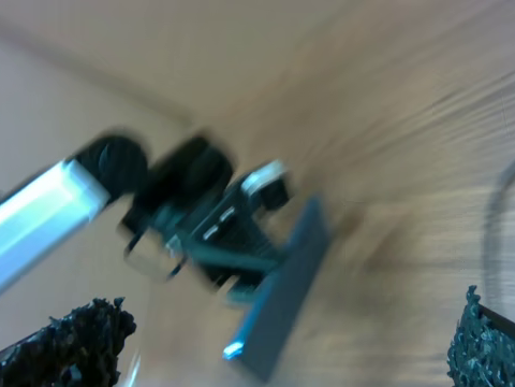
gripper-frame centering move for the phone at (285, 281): Left by 0.6 cm and down by 11.6 cm.
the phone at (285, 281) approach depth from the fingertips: 16.1 cm.
